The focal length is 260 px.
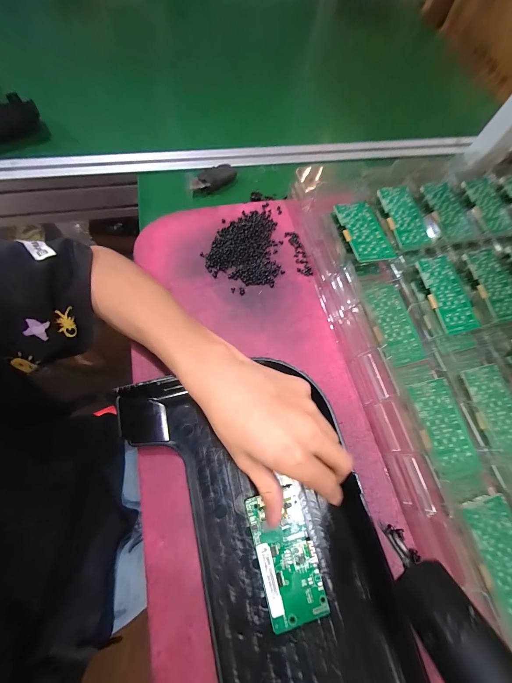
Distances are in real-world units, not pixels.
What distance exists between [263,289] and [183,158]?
27.8 cm

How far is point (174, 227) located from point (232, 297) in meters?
0.134

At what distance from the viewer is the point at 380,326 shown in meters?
0.298

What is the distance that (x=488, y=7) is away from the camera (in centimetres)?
69.1

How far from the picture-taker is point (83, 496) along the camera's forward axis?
33.8 centimetres

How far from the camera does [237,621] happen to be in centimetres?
21.1

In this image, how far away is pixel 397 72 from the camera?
34.20 inches

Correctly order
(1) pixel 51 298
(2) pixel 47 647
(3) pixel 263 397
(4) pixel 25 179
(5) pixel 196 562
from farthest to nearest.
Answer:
1. (4) pixel 25 179
2. (2) pixel 47 647
3. (1) pixel 51 298
4. (5) pixel 196 562
5. (3) pixel 263 397

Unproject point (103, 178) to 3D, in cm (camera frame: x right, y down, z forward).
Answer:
(-23.5, -25.1, 40.2)

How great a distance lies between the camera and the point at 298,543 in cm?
22.6

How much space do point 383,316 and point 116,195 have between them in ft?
1.477

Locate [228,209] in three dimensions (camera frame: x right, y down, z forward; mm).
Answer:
(-39, -186, 367)

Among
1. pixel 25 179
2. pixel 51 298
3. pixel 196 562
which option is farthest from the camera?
pixel 25 179

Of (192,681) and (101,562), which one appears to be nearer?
(192,681)

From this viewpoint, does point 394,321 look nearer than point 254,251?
Yes

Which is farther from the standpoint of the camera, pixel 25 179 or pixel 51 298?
pixel 25 179

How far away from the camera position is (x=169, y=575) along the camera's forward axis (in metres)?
0.220

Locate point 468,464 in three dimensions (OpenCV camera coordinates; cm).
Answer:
(20.8, 12.0, 25.6)

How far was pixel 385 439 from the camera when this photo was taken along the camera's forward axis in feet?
0.890

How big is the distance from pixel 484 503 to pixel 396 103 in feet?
4.258

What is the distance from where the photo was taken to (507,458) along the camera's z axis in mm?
263

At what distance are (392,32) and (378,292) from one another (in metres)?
0.968

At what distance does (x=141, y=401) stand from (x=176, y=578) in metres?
0.153
